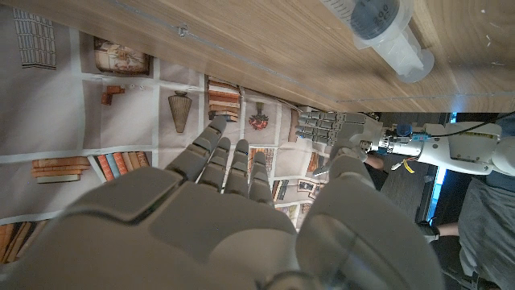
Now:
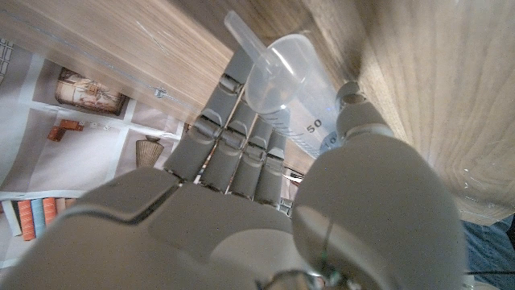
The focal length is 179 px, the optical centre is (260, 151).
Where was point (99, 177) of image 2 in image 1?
[147, 132]
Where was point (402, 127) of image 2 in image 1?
out of view
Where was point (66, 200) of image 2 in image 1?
[129, 153]
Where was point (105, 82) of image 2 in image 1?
[130, 42]
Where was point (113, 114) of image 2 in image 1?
[144, 74]
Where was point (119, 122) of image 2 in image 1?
[150, 80]
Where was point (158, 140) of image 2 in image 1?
[186, 94]
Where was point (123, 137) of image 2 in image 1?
[157, 94]
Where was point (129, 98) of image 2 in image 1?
[153, 57]
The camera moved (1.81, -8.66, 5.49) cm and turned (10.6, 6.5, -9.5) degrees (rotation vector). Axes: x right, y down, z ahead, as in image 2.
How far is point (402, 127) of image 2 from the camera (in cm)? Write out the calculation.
Match in image 1: out of view, so can't triangulate
Depth by eye ≈ 16.7 cm
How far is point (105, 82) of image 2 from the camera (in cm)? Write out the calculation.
Match in image 1: (130, 42)
Lens distortion: small, but non-square pixels can throw off triangulation
Depth by eye ≈ 43.9 cm
